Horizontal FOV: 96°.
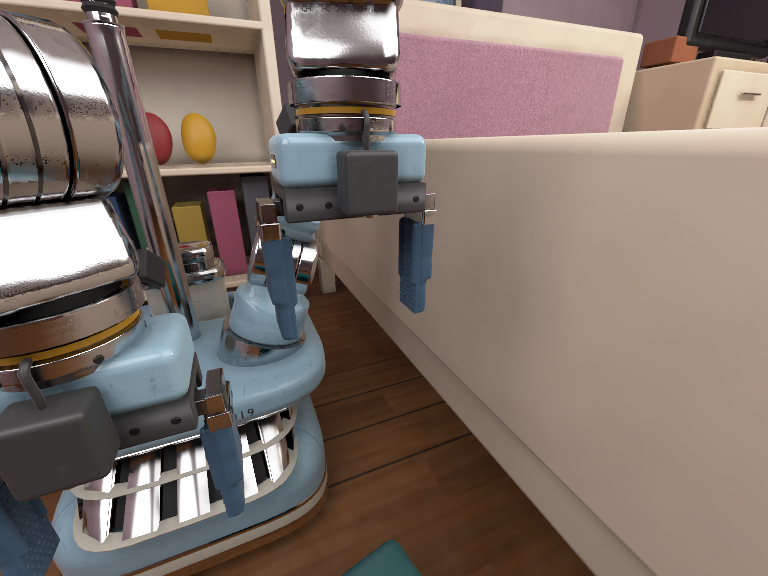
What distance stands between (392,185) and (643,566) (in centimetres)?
48.6

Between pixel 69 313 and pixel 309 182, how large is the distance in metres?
0.13

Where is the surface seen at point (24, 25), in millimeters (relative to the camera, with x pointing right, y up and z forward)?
(-126, 92, 120)

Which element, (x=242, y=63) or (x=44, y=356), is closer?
(x=44, y=356)

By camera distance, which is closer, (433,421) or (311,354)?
(311,354)

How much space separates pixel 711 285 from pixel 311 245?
1.739 ft

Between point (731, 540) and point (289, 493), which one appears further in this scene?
point (289, 493)

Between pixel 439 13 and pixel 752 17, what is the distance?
6.842ft

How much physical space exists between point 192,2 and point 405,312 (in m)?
1.25

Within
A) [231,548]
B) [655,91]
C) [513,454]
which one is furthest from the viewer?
[655,91]

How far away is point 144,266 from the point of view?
0.23 m

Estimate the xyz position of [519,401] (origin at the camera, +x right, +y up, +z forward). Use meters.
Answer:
(0.191, -0.160, 0.485)

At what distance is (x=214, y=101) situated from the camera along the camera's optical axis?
1.46m

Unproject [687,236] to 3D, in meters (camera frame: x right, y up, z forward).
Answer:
(0.238, 0.040, 0.271)

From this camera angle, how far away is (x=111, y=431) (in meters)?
0.16

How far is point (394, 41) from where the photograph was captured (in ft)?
0.62

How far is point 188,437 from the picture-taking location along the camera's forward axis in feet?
1.80

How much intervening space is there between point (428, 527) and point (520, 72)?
1.91 meters

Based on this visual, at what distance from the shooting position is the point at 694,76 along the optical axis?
1830 millimetres

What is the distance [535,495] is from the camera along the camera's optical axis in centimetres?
51.7

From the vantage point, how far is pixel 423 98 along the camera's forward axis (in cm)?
154.0

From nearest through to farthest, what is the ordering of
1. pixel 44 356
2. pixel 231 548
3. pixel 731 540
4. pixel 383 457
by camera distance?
pixel 44 356 → pixel 731 540 → pixel 231 548 → pixel 383 457

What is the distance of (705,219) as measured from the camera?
258 mm
